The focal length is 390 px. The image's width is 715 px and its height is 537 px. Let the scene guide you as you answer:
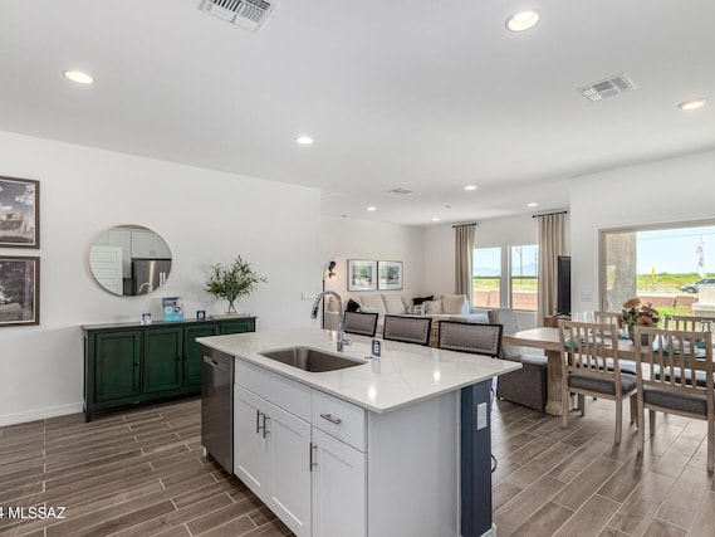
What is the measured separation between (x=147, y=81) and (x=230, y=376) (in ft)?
6.76

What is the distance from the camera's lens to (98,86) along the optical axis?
2732 millimetres

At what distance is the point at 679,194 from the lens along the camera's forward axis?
14.2 ft

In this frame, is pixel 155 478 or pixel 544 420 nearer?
pixel 155 478

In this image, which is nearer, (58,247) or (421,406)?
(421,406)

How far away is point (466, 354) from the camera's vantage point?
8.53ft

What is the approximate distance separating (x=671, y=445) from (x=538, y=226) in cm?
555

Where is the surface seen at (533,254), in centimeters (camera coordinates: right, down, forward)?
(373, -29, 826)

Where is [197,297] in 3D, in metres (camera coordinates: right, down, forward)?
(-1.92, 0.35, 4.73)

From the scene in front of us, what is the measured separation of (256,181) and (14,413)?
3.49 meters

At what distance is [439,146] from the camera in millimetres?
3919

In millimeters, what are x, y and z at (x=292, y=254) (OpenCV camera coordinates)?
(-930, -197, 5590)

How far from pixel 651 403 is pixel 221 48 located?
3914 millimetres

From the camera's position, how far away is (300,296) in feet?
18.7

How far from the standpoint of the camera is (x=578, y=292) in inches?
203

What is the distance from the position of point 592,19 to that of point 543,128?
1.54m

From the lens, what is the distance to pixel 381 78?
261 cm

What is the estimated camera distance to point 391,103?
297 cm

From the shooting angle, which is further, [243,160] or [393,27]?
[243,160]

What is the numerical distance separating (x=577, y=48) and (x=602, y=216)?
3.30 m

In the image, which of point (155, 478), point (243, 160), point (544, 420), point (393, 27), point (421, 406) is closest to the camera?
point (421, 406)

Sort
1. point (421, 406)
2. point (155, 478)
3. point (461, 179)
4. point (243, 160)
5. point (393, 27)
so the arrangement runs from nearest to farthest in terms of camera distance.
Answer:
point (421, 406)
point (393, 27)
point (155, 478)
point (243, 160)
point (461, 179)

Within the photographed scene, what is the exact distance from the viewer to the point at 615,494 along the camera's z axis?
2450mm
